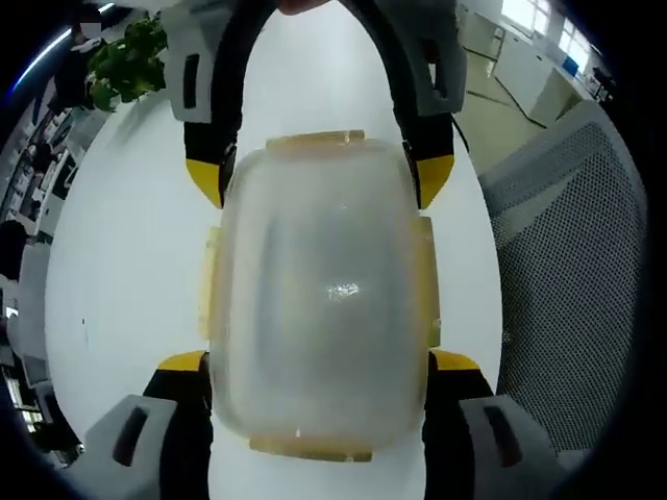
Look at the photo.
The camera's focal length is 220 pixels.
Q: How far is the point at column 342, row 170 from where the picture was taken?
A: 0.159 m
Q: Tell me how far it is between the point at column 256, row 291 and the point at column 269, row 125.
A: 0.199 m
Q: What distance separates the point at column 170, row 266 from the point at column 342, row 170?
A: 0.194 m
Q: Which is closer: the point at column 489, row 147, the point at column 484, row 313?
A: the point at column 484, row 313
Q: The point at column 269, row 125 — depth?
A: 0.228 m
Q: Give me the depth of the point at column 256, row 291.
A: 0.141 m
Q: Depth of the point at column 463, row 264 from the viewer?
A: 0.162 m
